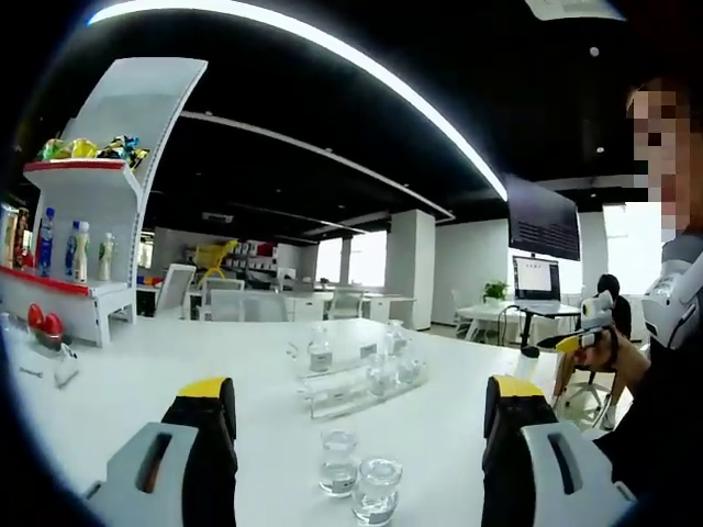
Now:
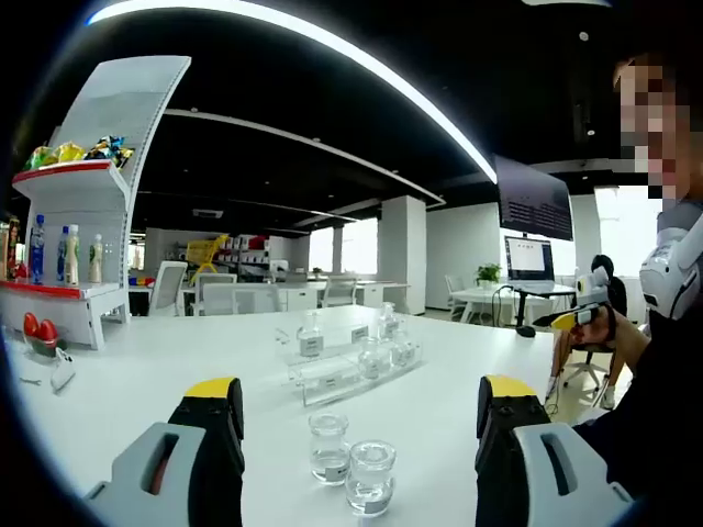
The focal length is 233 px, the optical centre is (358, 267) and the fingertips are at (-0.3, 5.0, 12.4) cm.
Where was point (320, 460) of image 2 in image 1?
[328, 472]
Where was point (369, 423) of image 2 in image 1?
[376, 437]
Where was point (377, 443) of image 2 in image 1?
[386, 459]
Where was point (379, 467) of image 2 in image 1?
[386, 481]
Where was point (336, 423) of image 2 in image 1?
[346, 439]
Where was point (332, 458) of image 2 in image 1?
[340, 471]
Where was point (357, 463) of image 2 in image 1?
[366, 478]
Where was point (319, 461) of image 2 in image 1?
[327, 473]
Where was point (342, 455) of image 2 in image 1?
[350, 468]
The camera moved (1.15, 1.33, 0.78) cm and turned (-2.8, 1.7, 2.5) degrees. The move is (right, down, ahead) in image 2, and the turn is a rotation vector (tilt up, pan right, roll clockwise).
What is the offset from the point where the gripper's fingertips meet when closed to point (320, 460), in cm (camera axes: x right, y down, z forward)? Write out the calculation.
Match in image 1: (328, 472)
Lens distortion: too large to triangulate
Depth ≈ 17.1 cm
Right of the camera ≈ -3.9 cm
Down from the camera ≈ 19.4 cm
From the fingertips = (right, down, depth) - fingertips = (-3.9, 19.4, 17.1) - (-0.3, 5.0, 12.4) = (-3.6, 14.4, 4.7) cm
Would closing now pinch that exact spot? no
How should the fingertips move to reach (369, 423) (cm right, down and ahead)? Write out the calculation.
Match in image 1: (376, 437)
Lens distortion: too large to triangulate
Depth ≈ 30.6 cm
Right of the camera ≈ 1.7 cm
Down from the camera ≈ 24.4 cm
From the fingertips = (right, down, depth) - fingertips = (1.7, 24.4, 30.6) - (-0.3, 5.0, 12.4) = (2.0, 19.4, 18.2) cm
Would closing now pinch that exact spot? no
